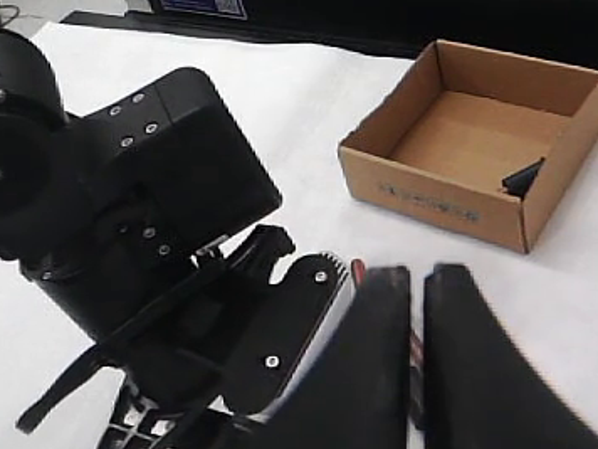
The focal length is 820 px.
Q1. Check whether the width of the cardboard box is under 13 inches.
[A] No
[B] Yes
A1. B

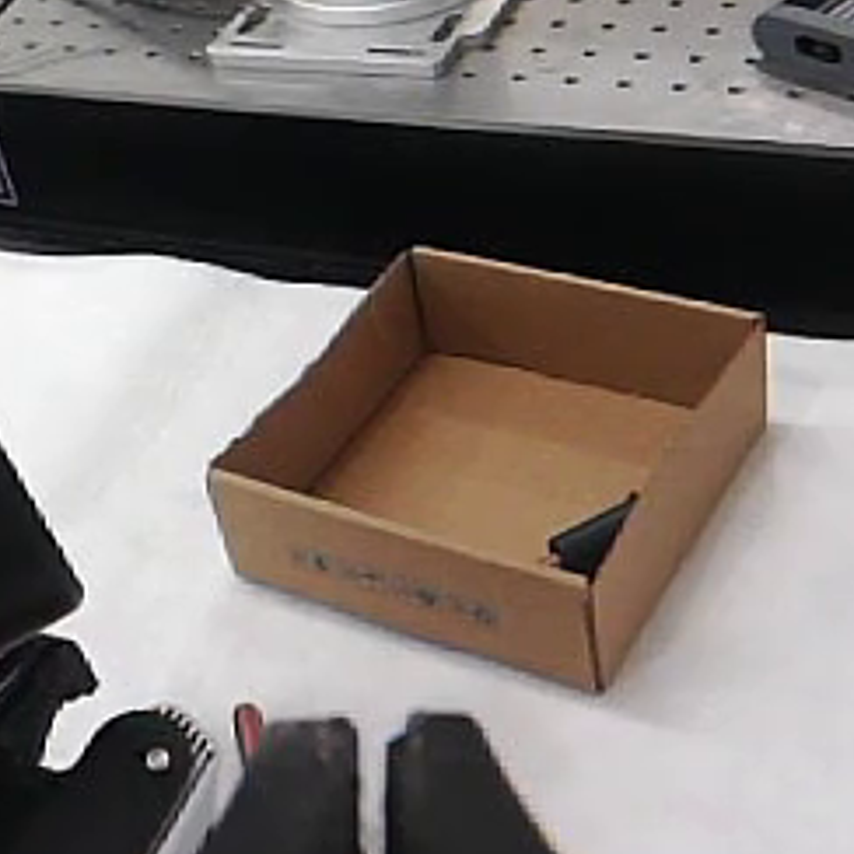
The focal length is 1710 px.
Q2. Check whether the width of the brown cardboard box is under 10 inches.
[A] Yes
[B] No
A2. A

